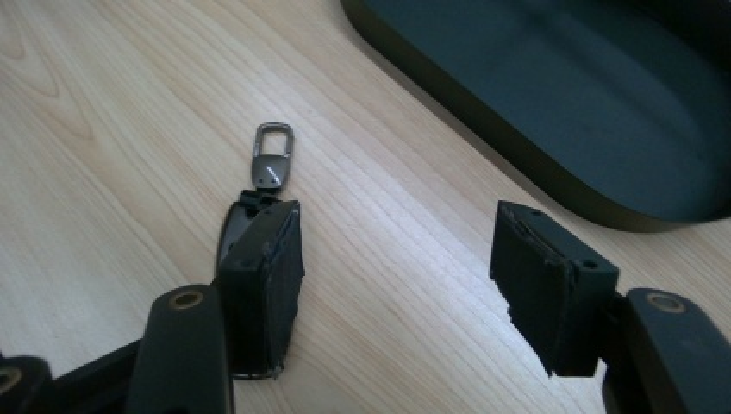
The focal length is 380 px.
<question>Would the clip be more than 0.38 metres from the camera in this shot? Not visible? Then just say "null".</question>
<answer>no</answer>
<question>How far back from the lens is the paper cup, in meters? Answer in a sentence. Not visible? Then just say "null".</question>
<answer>null</answer>
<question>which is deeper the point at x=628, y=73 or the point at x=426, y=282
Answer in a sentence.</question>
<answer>I'd go with the point at x=628, y=73.</answer>
